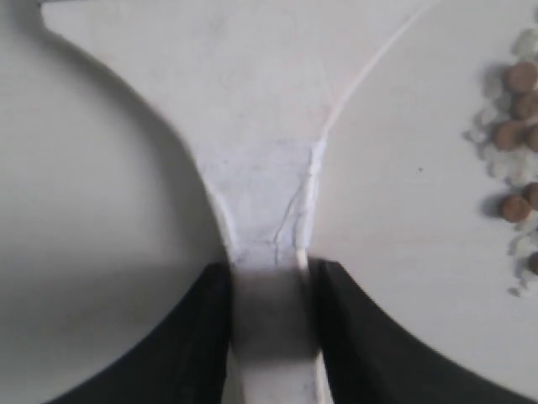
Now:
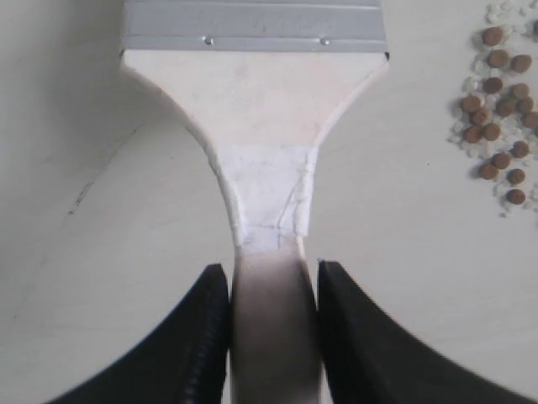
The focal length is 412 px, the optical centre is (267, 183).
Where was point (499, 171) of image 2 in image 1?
[531, 212]
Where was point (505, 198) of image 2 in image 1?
[526, 263]
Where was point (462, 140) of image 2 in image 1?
[488, 142]
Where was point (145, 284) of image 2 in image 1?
out of view
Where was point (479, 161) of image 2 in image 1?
[504, 187]
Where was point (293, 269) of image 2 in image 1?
moved
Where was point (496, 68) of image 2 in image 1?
out of view
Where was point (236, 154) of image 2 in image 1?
moved
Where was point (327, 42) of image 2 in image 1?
out of view
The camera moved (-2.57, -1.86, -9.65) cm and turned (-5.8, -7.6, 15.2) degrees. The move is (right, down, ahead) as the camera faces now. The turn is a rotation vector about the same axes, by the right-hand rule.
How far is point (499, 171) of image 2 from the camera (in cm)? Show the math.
In image 1: (531, 212)
Lens distortion: small
Corrected for the turn = (531, 212) rotated by (5.8, 7.6, -15.2) degrees = (610, 86)
Parallax in x = 610 - 499 = 111 px
Pixels from centre = 610 - 267 = 343 px
Depth = (focal length · move right - pixels from centre · move ahead) / parallax = (412 · (-2.57) - 343 · (-9.65)) / 111 = (-1058.84 - (-3309.95)) / 111 = 2251.11 / 111 = 20.3 cm
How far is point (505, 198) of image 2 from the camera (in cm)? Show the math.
In image 1: (526, 263)
Lens distortion: small
Corrected for the turn = (526, 263) rotated by (5.8, 7.6, -15.2) degrees = (615, 142)
Parallax in x = 615 - 505 = 110 px
Pixels from centre = 615 - 267 = 348 px
Depth = (focal length · move right - pixels from centre · move ahead) / parallax = (412 · (-2.57) - 348 · (-9.65)) / 110 = (-1058.84 - (-3358.2)) / 110 = 2299.36 / 110 = 20.9 cm
